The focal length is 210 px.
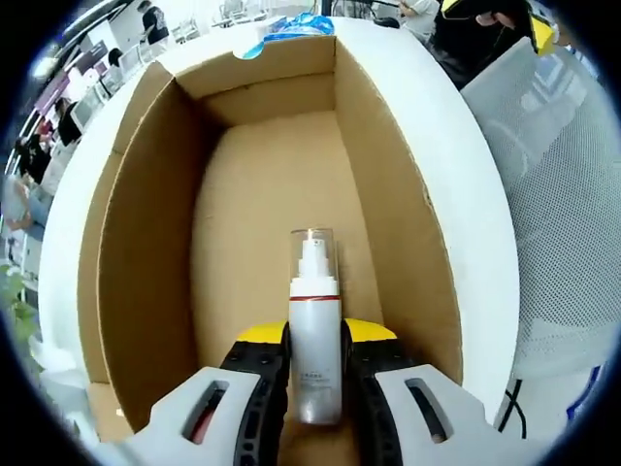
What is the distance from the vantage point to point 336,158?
17.8cm

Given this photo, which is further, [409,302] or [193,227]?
[193,227]

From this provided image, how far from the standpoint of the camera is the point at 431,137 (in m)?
0.194

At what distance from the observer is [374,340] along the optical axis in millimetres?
82

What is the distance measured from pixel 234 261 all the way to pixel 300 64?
18.0 cm

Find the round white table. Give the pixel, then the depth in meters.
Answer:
[484, 222], 0.159 meters

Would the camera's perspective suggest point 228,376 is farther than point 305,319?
No

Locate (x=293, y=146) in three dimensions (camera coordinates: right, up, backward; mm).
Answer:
(-23, 82, -184)

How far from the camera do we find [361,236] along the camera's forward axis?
154 mm

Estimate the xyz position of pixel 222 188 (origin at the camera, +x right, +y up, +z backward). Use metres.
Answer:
(-0.088, 0.039, -0.172)

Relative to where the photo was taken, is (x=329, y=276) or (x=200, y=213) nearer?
(x=329, y=276)

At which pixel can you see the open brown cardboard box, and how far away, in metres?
(155, 262), 0.108 metres

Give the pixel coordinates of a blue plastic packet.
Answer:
(292,26)

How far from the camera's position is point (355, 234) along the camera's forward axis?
154mm

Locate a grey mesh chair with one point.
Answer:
[571, 222]

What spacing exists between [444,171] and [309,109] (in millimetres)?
158

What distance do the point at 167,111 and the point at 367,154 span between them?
0.553ft

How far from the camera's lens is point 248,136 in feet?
0.628

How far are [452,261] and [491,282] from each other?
0.056 metres

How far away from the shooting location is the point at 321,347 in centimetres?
9.2

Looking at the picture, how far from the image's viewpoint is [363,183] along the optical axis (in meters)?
0.144
